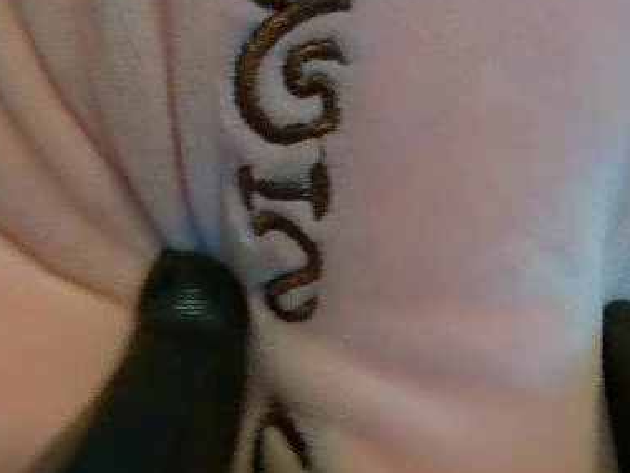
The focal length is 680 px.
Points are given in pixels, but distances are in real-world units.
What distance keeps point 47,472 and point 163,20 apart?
0.05 meters

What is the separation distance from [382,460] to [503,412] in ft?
0.05

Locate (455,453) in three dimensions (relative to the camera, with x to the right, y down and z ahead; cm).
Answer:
(1.6, 2.5, 7.6)

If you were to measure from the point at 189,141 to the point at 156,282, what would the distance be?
0.02 m

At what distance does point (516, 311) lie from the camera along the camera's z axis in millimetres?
79

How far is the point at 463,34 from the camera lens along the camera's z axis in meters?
0.08

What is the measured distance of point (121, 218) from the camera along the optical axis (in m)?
0.10

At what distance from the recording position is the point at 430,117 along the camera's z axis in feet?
0.25

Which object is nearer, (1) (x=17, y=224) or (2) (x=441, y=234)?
(2) (x=441, y=234)

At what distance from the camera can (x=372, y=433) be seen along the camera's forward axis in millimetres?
77

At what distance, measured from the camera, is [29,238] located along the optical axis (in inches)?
3.89

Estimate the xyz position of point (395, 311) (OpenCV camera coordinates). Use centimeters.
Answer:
(1.0, 0.9, 7.9)

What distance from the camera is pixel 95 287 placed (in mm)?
99

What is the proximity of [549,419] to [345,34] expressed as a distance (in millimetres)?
50

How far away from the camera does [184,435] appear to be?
67 millimetres

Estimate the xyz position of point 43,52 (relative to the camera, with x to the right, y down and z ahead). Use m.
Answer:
(-0.035, -0.024, 0.092)

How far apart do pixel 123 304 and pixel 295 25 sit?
4.7cm

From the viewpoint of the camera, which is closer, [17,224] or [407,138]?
[407,138]

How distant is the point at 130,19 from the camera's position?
0.08 metres

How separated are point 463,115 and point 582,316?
0.03 meters
